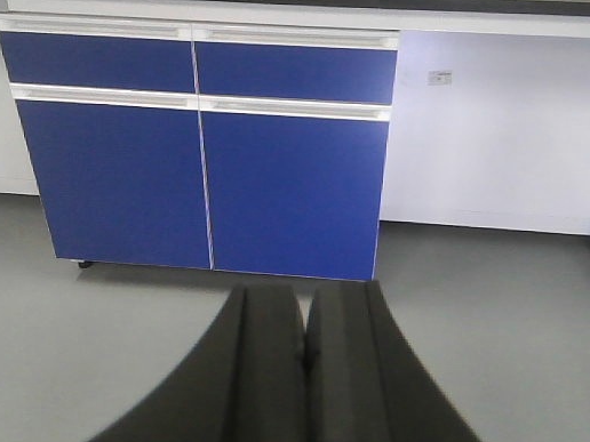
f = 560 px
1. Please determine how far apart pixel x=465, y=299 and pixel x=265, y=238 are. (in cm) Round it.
52
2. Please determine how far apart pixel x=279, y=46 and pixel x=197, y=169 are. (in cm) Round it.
33
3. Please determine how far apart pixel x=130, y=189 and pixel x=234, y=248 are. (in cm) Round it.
27
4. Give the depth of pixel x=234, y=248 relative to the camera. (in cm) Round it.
131
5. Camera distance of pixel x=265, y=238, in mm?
1283
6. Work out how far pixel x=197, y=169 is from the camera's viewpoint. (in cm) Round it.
120
